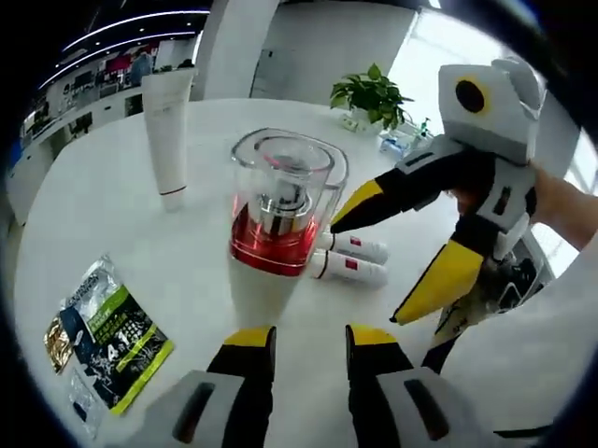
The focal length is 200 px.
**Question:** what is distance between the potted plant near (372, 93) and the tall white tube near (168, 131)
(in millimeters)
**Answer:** about 860 mm

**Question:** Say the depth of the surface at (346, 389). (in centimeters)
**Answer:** about 14.7 cm

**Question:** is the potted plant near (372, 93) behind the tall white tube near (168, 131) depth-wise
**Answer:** yep

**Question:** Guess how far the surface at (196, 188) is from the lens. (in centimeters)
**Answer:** about 27.5 cm

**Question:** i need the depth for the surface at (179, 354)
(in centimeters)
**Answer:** about 12.7 cm

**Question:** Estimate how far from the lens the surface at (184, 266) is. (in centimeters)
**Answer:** about 18.7 cm

